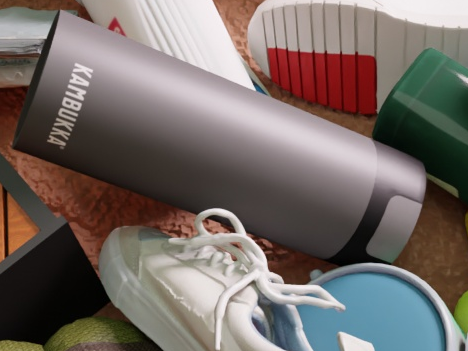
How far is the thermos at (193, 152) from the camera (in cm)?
55.4
